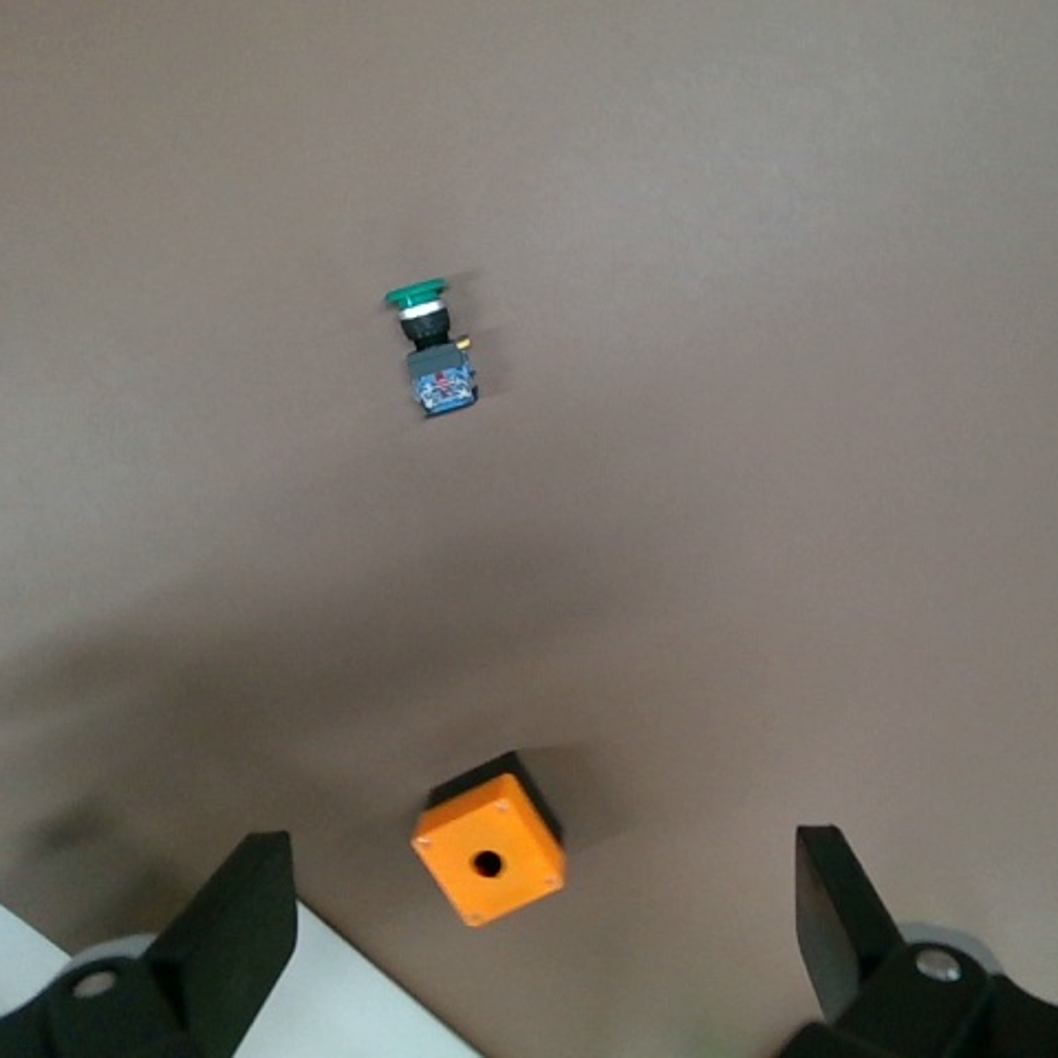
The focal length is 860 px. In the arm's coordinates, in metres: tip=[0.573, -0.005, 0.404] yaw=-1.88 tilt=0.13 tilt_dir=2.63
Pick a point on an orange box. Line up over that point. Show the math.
Orange box: pixel (488, 838)
Spot straight below the gripper: (595, 471)
Offset right in the picture ≈ -0.073 m
Offset up in the picture ≈ -0.232 m
Picture right, in the arm's axes = (cos(yaw), sin(yaw)) = (cos(-1.88), sin(-1.88)) = (-0.304, -0.953)
Picture up, in the arm's axes = (-sin(yaw), cos(yaw)) = (0.953, -0.304)
Move = offset right × picture right + offset up × picture up = -0.073 × (-0.304, -0.953) + (-0.232) × (0.953, -0.304) = (-0.199, 0.140) m
Goal = tip + move = (0.573, -0.005) + (-0.199, 0.140) = (0.374, 0.135) m
Length of the move = √((-0.199)² + 0.140²) = 0.243 m
Already lined up (within 0.02 m)? 0.243 ≥ 0.02, so no
